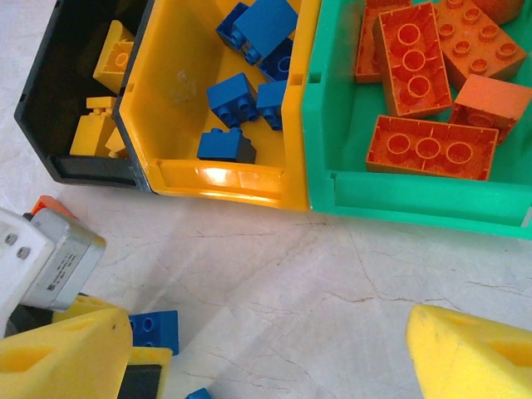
**Question:** If the black bin located at 50,91 is the target, which direction of camera turn would correct the aim, left or right?
**Answer:** left

**Question:** The black bin located at 50,91 lands on which side, left or right, if the image is flipped side-to-side?
**Answer:** right

